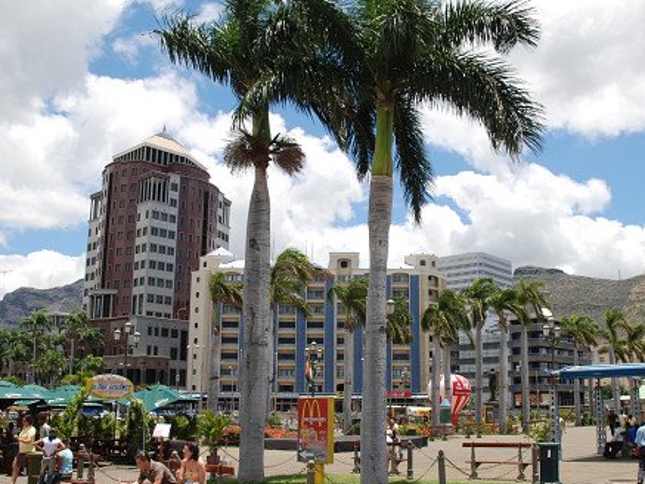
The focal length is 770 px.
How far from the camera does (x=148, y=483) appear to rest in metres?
14.2

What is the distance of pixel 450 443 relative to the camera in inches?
1635

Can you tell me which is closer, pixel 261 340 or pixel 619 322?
pixel 261 340

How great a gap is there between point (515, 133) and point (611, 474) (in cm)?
1098

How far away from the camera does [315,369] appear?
4362 centimetres

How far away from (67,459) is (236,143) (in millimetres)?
8849

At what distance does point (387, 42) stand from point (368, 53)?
4.31ft

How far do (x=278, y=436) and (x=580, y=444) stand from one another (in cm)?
1545

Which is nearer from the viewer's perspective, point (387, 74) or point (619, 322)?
point (387, 74)

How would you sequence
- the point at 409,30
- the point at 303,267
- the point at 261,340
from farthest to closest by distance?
the point at 303,267
the point at 261,340
the point at 409,30

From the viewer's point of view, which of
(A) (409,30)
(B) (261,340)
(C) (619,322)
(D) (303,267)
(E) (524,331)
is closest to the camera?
(A) (409,30)

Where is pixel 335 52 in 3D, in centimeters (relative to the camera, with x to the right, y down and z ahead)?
(32, -442, 1800)

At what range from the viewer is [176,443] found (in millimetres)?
23928

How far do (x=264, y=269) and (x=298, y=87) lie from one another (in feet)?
17.3

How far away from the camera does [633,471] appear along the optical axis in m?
22.6

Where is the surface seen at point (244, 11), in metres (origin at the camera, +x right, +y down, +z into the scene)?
(-2.04, -6.07, 20.45)

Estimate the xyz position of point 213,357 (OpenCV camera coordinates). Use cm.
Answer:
(-684, 729, 4885)

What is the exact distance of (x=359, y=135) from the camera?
814 inches

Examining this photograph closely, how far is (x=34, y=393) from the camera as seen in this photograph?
26866mm

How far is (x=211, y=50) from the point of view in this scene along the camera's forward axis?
69.5 ft

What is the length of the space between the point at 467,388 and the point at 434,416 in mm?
10180

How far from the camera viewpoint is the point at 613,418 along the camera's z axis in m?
30.3

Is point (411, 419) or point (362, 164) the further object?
point (411, 419)
